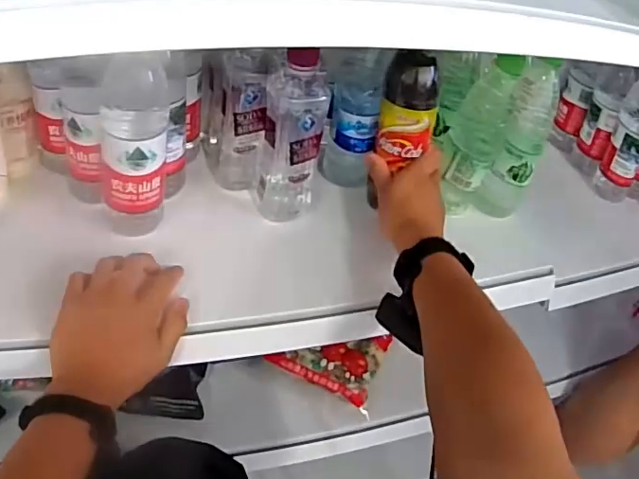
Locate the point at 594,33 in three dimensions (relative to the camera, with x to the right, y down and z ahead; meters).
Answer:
(0.245, -0.159, 0.432)

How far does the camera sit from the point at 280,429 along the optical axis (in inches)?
30.65

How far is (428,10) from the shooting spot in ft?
1.244

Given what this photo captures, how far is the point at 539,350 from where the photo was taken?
1.041 metres

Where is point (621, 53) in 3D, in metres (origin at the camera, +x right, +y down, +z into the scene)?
(0.285, -0.151, 0.455)

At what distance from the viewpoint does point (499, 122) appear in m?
0.648

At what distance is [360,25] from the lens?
36.3 centimetres

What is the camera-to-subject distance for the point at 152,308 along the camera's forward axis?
1.607 feet

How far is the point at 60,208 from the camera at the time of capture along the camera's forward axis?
0.582 metres

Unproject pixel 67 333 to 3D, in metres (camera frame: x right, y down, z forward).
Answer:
(-0.205, 0.081, 0.446)

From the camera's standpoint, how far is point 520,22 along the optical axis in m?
0.400

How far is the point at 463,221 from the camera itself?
728mm
